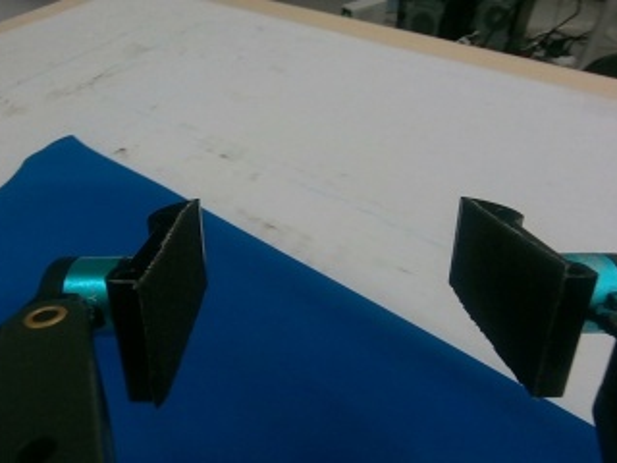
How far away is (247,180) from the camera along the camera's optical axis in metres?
0.264

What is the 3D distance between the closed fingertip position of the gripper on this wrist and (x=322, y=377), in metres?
0.077

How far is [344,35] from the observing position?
0.409 m

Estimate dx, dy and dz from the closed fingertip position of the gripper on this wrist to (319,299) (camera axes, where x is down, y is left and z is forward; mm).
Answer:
(25, -2, 81)

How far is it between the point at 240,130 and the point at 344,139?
7.6 cm

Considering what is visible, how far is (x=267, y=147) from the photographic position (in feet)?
0.943

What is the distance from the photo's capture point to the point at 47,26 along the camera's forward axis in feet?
1.502

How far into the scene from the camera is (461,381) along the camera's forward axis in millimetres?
165

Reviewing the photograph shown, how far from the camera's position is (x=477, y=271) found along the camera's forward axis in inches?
3.90

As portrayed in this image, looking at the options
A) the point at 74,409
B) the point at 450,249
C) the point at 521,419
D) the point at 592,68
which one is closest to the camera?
the point at 74,409

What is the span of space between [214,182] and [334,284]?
0.111 m

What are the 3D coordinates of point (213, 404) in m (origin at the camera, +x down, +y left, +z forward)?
(0.069, 0.038, 0.165)

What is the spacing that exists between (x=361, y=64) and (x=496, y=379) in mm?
286

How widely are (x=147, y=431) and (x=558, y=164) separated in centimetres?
27.1

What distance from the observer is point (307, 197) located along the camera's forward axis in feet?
0.827

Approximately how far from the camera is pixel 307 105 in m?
0.323

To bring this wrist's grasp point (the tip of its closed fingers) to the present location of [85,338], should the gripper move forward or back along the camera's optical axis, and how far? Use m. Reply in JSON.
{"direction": "back", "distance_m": 0.052}

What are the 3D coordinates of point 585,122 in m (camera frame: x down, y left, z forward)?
(-0.075, -0.191, 0.298)

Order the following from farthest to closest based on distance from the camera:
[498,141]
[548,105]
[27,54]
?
1. [27,54]
2. [548,105]
3. [498,141]

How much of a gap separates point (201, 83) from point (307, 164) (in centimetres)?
14.7

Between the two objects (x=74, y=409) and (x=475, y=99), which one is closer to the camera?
(x=74, y=409)

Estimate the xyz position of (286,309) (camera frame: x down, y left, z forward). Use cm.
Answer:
(3.6, 1.0, 19.1)

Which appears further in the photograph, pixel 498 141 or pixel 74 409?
pixel 498 141

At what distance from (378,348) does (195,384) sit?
7.7cm

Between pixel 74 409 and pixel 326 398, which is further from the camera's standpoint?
pixel 326 398

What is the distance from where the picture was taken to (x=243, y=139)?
294mm

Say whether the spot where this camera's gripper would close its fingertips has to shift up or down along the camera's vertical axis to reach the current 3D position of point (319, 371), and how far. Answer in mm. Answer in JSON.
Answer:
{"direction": "down", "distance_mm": 51}
